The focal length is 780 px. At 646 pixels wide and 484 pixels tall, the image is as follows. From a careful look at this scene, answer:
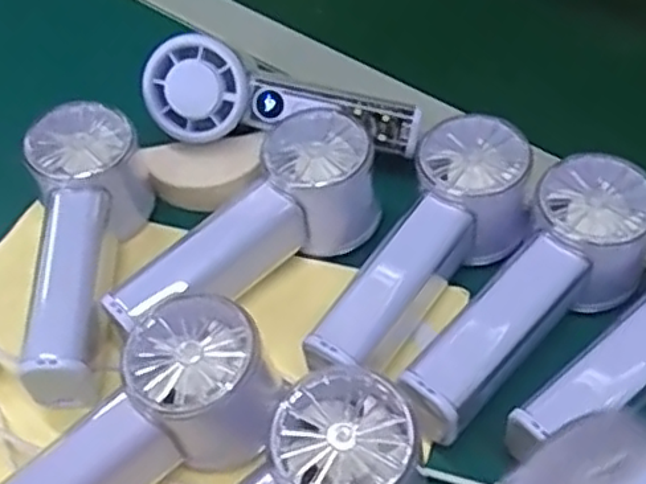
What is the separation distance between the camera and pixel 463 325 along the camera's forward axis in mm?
338

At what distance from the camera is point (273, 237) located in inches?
15.19

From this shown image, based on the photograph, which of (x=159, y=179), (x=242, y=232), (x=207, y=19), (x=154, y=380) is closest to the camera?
(x=154, y=380)

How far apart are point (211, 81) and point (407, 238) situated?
146mm

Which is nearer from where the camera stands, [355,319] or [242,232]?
[355,319]

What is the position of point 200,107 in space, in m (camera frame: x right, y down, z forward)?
(-0.067, -0.074, 0.433)

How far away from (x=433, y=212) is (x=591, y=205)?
0.072 m

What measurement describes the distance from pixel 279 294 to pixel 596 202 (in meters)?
0.162

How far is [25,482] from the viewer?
0.985 feet

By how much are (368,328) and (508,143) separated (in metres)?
0.119

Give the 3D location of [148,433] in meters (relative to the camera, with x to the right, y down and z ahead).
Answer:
(-0.069, 0.075, 0.310)

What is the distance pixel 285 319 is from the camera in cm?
41.0

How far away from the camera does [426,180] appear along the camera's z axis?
14.97 inches

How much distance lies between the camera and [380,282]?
0.351 meters

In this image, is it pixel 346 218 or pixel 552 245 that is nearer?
pixel 552 245

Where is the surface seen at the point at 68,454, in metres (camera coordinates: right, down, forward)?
(-0.098, 0.082, 0.304)

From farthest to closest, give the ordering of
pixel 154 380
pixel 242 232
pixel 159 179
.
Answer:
1. pixel 159 179
2. pixel 242 232
3. pixel 154 380

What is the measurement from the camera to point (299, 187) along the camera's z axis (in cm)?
37.7

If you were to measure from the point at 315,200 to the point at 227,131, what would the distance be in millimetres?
80

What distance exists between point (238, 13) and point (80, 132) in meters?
1.307

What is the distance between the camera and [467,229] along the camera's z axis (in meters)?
0.370

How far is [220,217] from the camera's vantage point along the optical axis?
14.91 inches

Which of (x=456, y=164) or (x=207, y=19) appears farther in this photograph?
(x=207, y=19)
